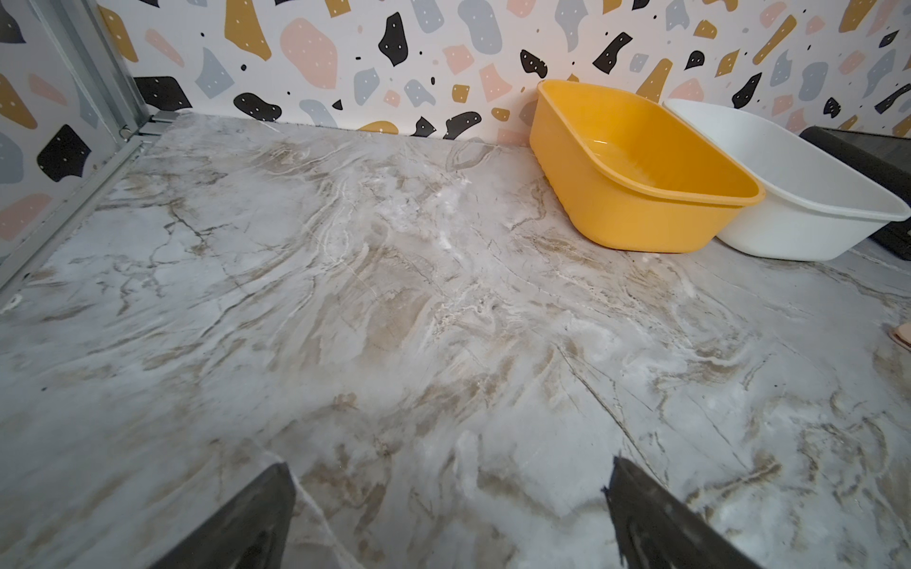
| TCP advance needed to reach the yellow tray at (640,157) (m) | 0.36 |
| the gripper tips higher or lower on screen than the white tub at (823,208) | lower |
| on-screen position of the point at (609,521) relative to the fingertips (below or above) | below |
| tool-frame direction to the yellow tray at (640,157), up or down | up |
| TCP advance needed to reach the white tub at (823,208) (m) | 0.21 |
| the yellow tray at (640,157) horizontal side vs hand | right |
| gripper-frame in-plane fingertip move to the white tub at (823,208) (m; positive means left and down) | (-0.32, -0.03) |
